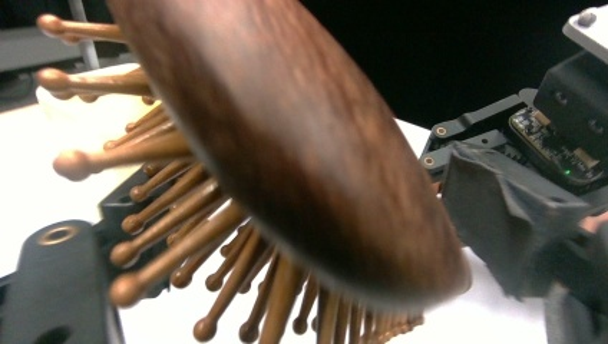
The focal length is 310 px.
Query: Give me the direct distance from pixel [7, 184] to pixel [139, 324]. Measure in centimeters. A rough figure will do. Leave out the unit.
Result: 20
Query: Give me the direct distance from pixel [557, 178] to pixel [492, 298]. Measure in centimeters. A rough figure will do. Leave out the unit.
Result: 14
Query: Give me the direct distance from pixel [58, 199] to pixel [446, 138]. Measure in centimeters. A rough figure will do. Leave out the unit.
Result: 31
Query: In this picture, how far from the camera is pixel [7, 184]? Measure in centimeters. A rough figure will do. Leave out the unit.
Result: 27
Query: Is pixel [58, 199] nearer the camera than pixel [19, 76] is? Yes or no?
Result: Yes
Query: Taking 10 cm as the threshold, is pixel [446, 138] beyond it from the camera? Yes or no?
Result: Yes
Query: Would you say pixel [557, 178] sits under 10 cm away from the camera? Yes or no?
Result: No
